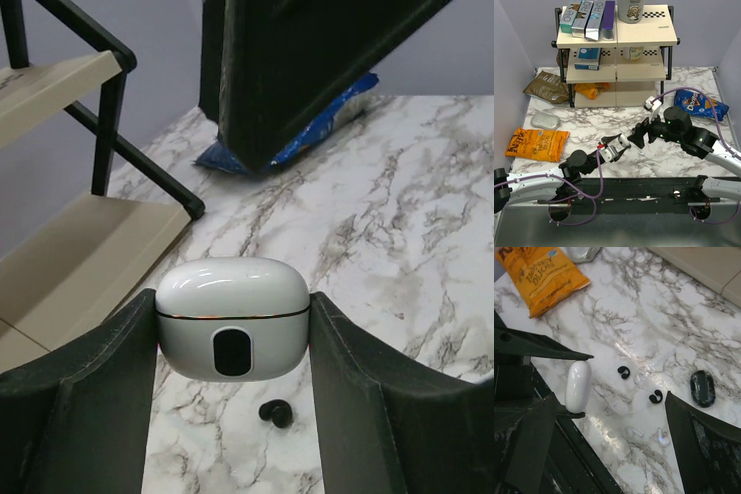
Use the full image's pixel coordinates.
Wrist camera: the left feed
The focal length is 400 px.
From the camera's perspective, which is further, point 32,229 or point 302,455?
point 32,229

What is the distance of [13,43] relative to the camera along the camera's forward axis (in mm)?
501

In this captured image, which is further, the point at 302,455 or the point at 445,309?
the point at 445,309

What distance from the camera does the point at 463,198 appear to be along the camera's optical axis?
0.44 metres

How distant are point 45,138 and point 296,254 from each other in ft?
1.57

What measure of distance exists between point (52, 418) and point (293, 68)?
0.09m

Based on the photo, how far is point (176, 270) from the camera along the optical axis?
0.14 metres

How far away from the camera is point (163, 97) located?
2.742 feet

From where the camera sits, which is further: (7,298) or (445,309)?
(7,298)

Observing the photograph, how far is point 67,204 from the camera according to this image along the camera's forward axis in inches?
28.15

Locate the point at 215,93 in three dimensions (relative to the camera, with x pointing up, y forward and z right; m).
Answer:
(0.068, 0.180, -0.014)

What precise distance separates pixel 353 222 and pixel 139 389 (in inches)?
15.18

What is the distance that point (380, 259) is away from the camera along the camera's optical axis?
40.9cm

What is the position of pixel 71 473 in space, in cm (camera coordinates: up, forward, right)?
(-4.1, 7.3, -3.2)

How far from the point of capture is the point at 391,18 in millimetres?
92

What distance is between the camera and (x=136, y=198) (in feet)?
2.17

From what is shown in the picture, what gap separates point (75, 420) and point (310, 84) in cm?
9.0
